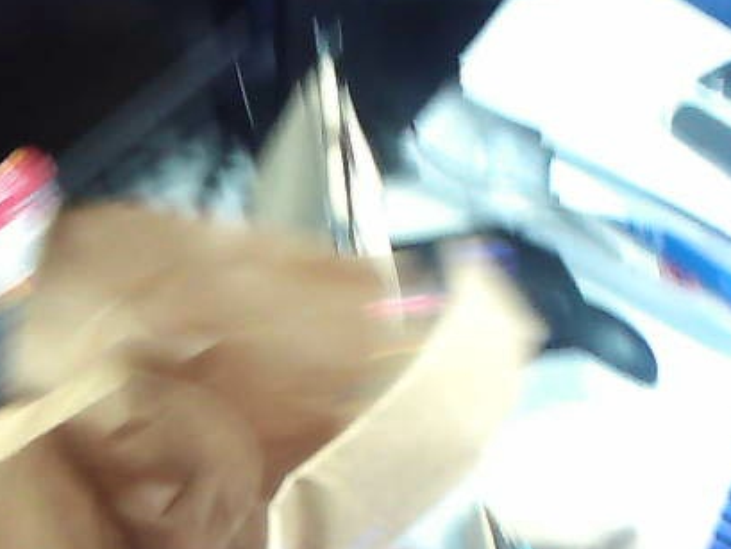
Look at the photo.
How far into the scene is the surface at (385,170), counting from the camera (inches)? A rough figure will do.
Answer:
31 in, roughly.
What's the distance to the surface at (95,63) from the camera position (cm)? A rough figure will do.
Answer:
51 cm or so.
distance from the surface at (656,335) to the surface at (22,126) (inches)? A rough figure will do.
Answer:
About 20 in, straight-line.
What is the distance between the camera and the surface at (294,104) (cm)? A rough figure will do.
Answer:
Approximately 64 cm.
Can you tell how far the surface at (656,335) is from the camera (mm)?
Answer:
Looks like 684 mm.
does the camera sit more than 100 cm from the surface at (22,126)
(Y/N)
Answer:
N
